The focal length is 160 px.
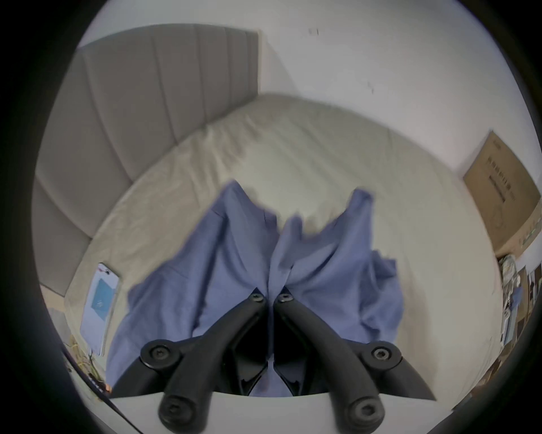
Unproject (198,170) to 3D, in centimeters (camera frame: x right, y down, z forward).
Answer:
(-15.0, -9.8, 30.0)

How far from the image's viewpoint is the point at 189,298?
6.34 inches

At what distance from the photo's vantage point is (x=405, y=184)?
0.336 m

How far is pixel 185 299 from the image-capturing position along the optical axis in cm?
16.1

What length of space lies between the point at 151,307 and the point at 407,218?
18.85 inches

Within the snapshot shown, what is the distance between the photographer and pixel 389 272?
0.188 meters

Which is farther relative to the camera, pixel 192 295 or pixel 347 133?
pixel 347 133

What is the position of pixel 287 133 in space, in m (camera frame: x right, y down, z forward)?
(0.046, -0.238, 0.411)

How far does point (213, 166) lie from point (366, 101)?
0.854 meters

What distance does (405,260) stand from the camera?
8.36 inches

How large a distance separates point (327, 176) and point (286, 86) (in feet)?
2.422

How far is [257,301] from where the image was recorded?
0.268 feet

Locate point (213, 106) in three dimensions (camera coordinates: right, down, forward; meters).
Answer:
(-0.198, -0.382, 0.443)

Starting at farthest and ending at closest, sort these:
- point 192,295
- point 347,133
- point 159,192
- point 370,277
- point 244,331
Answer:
1. point 347,133
2. point 159,192
3. point 370,277
4. point 192,295
5. point 244,331

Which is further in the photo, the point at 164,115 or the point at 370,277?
the point at 164,115

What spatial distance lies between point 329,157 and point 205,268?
34.9 centimetres

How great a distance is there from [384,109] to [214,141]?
872 mm

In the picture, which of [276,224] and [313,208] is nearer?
[276,224]

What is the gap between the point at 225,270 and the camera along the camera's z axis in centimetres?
18.4

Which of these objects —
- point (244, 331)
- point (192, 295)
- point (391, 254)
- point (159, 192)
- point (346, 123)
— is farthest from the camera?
point (346, 123)

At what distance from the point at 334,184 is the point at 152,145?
1.406 feet

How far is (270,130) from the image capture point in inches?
16.25

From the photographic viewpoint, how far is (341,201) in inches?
10.76
